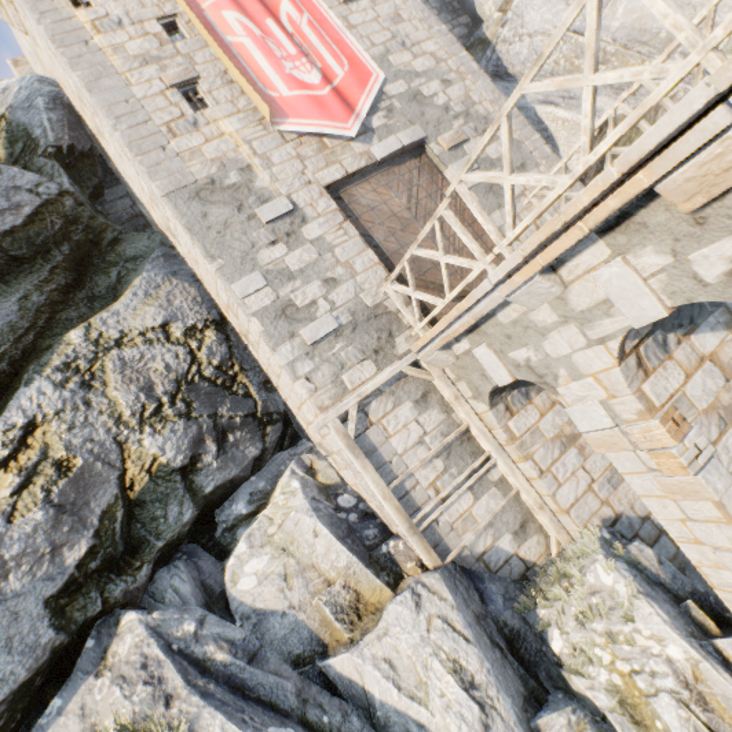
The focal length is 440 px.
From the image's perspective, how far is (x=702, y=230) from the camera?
3.86 meters

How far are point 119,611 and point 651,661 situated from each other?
7724mm

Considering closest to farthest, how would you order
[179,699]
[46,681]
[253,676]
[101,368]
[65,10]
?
[179,699] → [253,676] → [46,681] → [101,368] → [65,10]

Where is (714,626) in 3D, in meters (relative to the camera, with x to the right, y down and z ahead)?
(4.74, 3.53, 6.29)

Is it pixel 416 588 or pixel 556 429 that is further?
pixel 556 429

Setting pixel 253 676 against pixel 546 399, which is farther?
pixel 546 399

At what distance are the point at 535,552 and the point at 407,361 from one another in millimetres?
4234

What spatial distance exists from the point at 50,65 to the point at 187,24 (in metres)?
3.68

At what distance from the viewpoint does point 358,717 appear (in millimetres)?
6134

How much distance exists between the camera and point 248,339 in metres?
9.31

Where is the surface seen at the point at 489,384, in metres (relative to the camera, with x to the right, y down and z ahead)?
(2.13, 0.30, 7.74)

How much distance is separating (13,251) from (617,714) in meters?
12.8

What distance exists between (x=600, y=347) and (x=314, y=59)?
371 inches

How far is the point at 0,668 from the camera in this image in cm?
584

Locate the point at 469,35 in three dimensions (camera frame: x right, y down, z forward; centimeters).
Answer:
(390, -1250, 1628)

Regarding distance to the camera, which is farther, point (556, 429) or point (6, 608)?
point (556, 429)

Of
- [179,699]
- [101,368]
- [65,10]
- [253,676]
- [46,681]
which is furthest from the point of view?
[65,10]

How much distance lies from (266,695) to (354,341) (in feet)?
18.6

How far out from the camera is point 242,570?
306 inches

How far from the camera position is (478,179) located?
16.8ft

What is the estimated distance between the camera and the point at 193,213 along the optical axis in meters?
8.47

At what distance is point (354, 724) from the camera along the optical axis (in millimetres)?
6055

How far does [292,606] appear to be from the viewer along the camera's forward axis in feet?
24.1
